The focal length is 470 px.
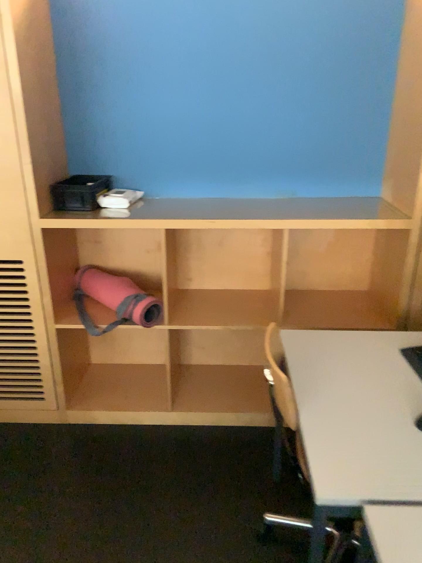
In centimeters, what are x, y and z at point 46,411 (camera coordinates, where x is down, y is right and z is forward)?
(69, -83, 238)

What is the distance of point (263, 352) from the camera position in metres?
2.69

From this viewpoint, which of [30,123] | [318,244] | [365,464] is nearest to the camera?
[365,464]

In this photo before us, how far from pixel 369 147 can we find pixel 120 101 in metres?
1.23

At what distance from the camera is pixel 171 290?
2.39m

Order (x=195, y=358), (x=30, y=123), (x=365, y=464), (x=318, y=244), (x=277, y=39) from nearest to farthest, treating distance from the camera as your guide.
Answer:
1. (x=365, y=464)
2. (x=30, y=123)
3. (x=277, y=39)
4. (x=318, y=244)
5. (x=195, y=358)

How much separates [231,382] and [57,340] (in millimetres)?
953

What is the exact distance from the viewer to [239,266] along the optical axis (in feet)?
8.31

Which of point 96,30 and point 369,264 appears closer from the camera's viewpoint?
point 96,30

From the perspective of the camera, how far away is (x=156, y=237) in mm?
2402

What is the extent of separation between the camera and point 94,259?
2.54 metres

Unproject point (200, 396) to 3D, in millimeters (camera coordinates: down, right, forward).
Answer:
(645, -54, 2506)

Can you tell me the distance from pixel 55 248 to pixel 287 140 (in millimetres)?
1252

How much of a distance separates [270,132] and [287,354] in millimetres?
1173

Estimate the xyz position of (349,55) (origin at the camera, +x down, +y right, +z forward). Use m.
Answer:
(-1.01, 0.64, 2.14)

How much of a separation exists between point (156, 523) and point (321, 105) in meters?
1.97

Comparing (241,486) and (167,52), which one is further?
(167,52)

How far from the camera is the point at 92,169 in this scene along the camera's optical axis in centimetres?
238

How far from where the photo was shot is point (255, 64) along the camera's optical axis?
2.17 meters

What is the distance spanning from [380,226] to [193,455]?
4.39ft

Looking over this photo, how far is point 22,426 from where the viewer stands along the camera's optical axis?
2371 mm

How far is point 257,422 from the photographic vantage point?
2340 mm

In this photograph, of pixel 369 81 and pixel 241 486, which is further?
pixel 369 81
